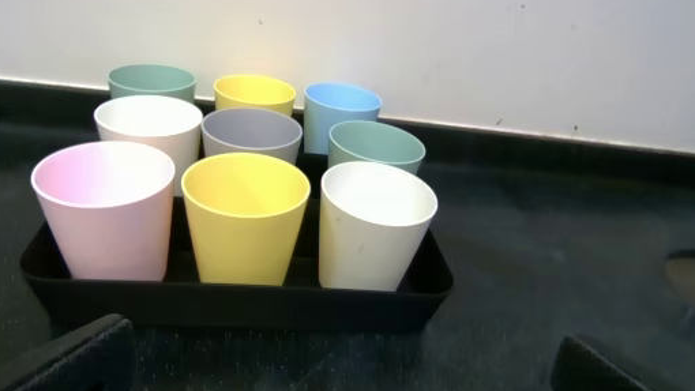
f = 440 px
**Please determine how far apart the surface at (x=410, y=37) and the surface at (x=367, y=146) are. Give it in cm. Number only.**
17.7

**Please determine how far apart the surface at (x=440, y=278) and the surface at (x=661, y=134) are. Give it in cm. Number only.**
49.3

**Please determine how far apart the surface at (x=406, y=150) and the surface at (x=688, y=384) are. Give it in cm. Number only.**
26.8

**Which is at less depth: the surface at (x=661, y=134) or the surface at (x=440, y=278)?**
surface at (x=440, y=278)

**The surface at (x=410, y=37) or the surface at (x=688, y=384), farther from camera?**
surface at (x=410, y=37)

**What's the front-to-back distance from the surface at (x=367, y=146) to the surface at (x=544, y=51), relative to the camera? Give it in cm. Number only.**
13.1

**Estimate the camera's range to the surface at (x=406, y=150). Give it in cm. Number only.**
40.1

